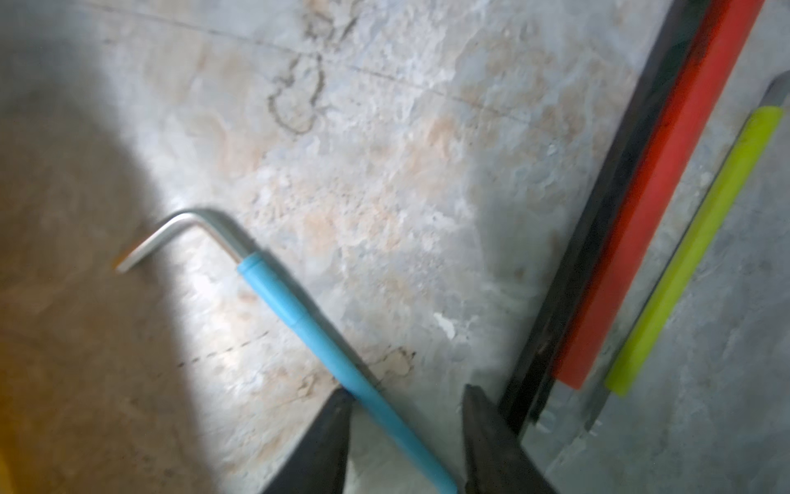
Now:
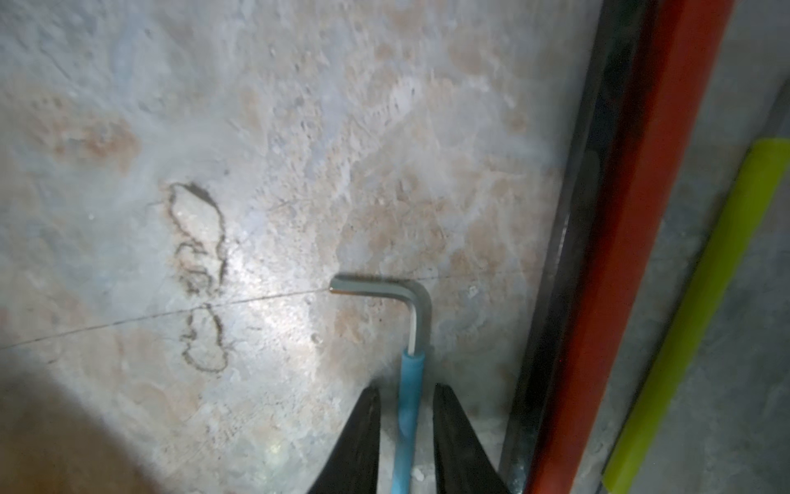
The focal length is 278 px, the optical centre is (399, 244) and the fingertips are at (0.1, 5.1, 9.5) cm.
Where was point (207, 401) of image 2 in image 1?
[270, 164]
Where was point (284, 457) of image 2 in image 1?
[325, 264]
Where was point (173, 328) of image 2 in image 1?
[272, 65]
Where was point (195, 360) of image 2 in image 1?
[279, 110]
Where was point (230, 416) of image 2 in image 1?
[287, 192]
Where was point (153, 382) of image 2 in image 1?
[220, 117]
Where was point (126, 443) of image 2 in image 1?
[149, 181]
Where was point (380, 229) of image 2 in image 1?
[498, 56]
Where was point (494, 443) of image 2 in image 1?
[527, 316]
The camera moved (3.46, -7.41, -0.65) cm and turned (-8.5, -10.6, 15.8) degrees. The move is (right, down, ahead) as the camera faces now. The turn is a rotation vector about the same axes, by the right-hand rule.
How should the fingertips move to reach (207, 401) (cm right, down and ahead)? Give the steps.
Same point in image 1: (270, 164)
Lens distortion: small
Corrected for the turn = (270, 164) rotated by (8.5, 10.6, -15.8) degrees = (302, 156)
Disparity in y = 156 - 401 = -245 px
Pixels from centre = 156 - 244 = -88 px
Depth = (focal length * move down - pixels from centre * move ahead) / disparity = (278 * (-7.41) - (-88) * (-0.65)) / (-245) = (-2059.98 - 57.2) / (-245) = -2117.18 / (-245) = 8.6 cm
Right of the camera: about -6.0 cm
Down from the camera: about 4.6 cm
From the fingertips = (right, down, depth) - fingertips = (-6.0, 4.6, 8.6) - (0.1, 5.1, 9.5) = (-6.1, -0.5, -0.9) cm
Between the fingers? no
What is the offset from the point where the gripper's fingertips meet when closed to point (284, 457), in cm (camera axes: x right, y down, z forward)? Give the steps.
Same point in image 1: (325, 264)
Lens distortion: small
Corrected for the turn = (325, 264) rotated by (8.5, 10.6, -15.8) degrees = (380, 235)
Disparity in y = 235 - 457 = -222 px
Pixels from centre = 235 - 244 = -9 px
Depth = (focal length * move down - pixels from centre * move ahead) / disparity = (278 * (-7.41) - (-9) * (-0.65)) / (-222) = (-2059.98 - 5.85) / (-222) = -2065.83 / (-222) = 9.3 cm
Right of the camera: about -3.9 cm
Down from the camera: about 6.7 cm
From the fingertips = (right, down, depth) - fingertips = (-3.9, 6.7, 9.3) - (0.1, 5.1, 9.5) = (-4.0, 1.6, -0.2) cm
Between the fingers? maybe
